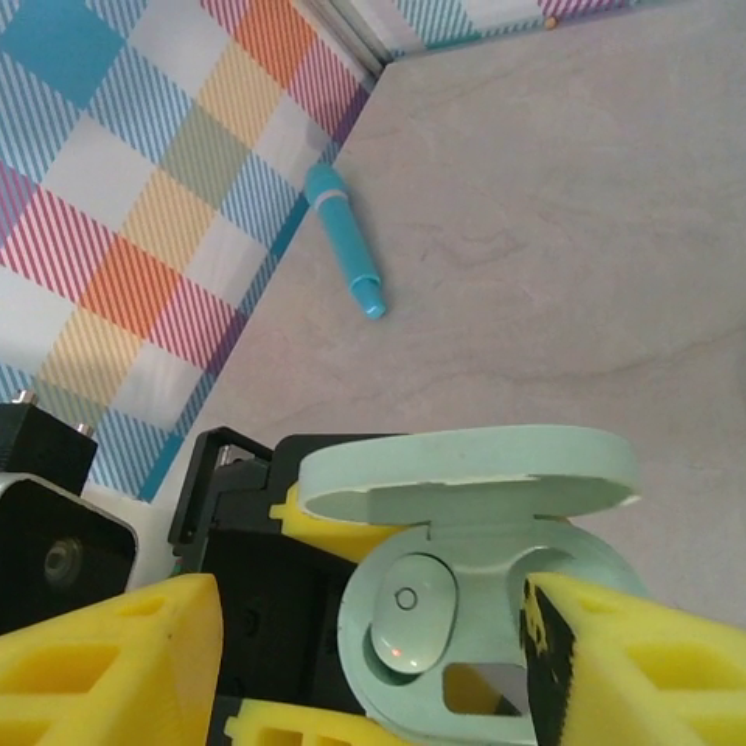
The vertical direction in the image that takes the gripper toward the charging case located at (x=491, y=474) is up.
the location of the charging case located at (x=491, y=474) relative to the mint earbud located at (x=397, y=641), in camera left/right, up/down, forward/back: 13 mm to the right, 34 mm up and 21 mm back
